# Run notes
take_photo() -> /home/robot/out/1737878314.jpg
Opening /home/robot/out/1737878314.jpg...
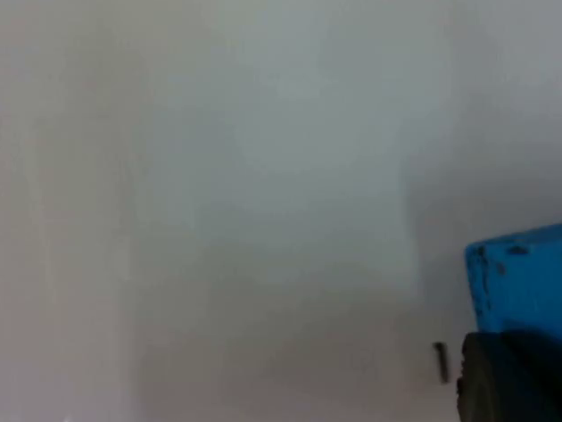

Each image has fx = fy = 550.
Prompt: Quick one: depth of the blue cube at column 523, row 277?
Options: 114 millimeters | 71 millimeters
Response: 114 millimeters

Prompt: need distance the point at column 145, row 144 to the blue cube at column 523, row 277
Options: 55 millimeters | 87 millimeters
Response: 87 millimeters

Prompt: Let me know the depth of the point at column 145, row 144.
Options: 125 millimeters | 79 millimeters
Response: 125 millimeters

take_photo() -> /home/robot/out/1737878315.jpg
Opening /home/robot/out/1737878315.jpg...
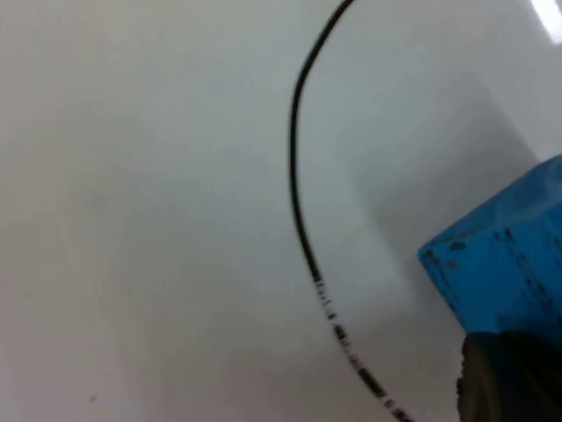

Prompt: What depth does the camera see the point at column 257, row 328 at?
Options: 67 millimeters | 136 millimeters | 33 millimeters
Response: 136 millimeters

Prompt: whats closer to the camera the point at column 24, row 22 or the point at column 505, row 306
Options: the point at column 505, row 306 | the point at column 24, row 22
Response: the point at column 505, row 306

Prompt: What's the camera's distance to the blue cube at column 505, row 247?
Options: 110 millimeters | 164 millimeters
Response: 110 millimeters

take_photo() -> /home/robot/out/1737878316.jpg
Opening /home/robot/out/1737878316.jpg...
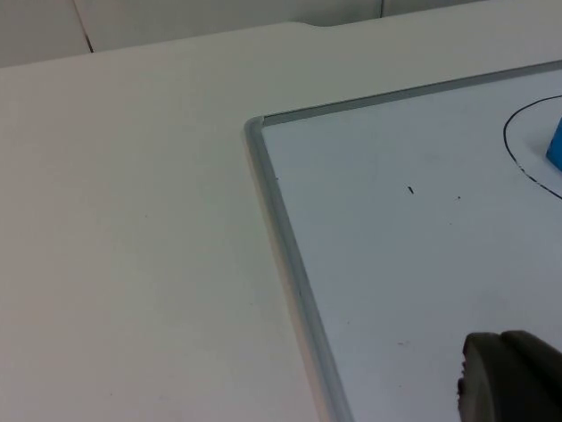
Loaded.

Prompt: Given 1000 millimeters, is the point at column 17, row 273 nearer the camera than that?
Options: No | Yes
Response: Yes

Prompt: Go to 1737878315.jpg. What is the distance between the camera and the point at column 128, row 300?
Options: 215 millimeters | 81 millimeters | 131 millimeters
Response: 131 millimeters

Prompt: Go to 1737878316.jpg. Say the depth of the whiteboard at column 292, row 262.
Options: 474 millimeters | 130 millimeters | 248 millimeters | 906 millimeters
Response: 474 millimeters

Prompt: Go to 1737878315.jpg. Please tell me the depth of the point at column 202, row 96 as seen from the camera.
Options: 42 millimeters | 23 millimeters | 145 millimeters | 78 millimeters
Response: 145 millimeters

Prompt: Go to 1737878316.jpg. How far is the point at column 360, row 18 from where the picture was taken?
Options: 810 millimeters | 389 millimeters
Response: 810 millimeters

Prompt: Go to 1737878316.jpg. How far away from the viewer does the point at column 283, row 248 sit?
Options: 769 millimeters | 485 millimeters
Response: 485 millimeters

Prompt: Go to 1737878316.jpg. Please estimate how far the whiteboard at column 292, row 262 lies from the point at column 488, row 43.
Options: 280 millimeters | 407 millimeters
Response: 407 millimeters

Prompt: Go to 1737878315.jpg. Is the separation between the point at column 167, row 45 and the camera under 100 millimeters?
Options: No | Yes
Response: No

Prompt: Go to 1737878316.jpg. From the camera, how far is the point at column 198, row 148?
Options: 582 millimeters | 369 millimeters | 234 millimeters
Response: 582 millimeters

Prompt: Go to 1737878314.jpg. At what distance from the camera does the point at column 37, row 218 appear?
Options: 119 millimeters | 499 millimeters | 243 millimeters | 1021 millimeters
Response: 119 millimeters

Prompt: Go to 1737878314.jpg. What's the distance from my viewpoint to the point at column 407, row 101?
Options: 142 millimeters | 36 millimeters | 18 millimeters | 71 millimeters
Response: 142 millimeters

